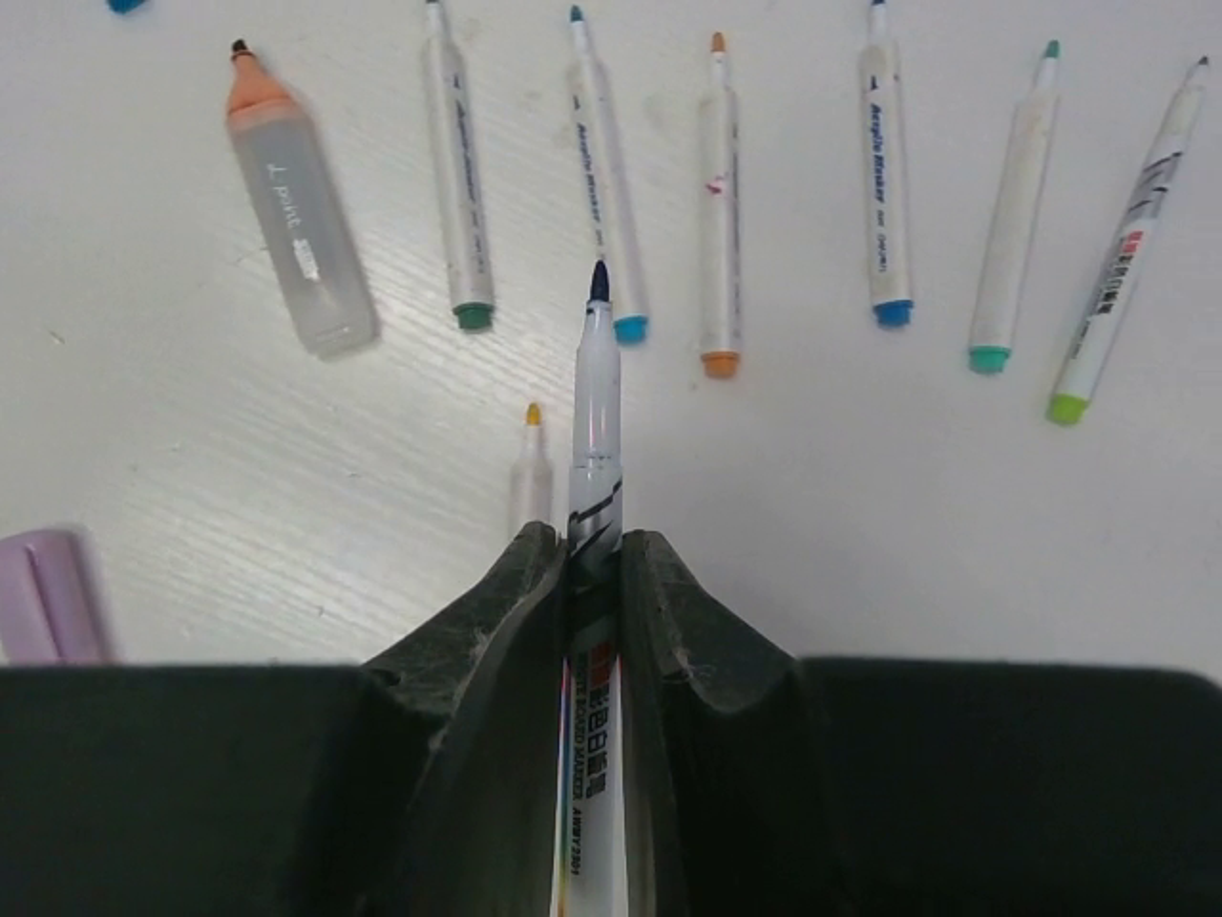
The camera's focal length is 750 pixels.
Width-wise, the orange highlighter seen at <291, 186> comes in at 2.6 centimetres.
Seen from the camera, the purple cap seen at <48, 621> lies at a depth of 22.8 centimetres.
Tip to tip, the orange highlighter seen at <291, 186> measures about 10.4 centimetres.
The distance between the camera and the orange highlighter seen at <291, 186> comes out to 23.1 centimetres.
